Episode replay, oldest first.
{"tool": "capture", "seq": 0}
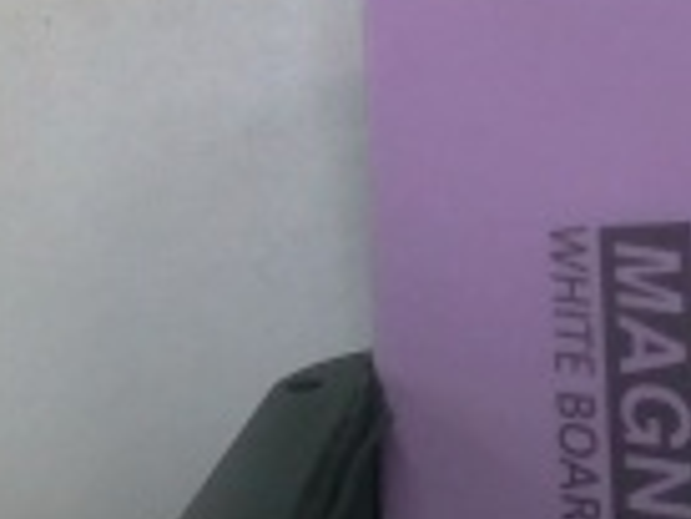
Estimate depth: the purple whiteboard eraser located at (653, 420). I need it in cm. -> 8 centimetres
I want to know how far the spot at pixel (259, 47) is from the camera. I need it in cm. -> 14 centimetres
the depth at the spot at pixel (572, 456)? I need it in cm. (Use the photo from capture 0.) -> 8 centimetres
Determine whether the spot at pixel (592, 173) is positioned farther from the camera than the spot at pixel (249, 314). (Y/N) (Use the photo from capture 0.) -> N
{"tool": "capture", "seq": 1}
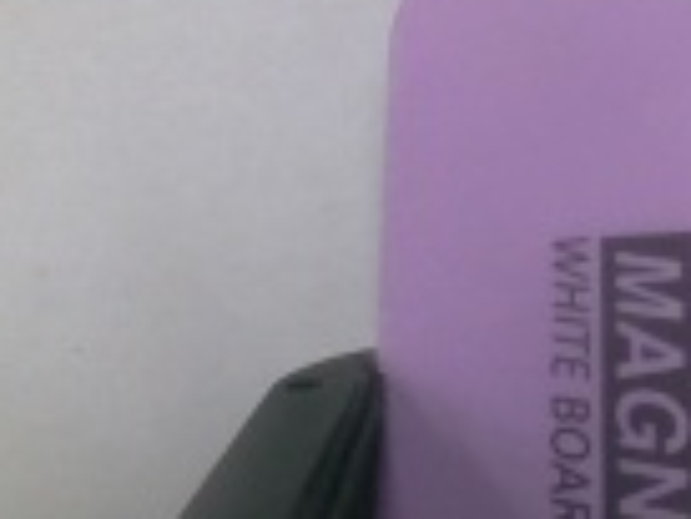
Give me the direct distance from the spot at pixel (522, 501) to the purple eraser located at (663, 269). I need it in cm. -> 2 centimetres
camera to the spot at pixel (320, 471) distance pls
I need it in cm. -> 8 centimetres
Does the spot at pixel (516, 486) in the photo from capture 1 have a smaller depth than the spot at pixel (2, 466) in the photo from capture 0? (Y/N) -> Y
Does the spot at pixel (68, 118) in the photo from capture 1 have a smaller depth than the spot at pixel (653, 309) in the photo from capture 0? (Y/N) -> N
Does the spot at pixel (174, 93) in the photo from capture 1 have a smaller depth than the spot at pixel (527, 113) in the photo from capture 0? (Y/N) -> N
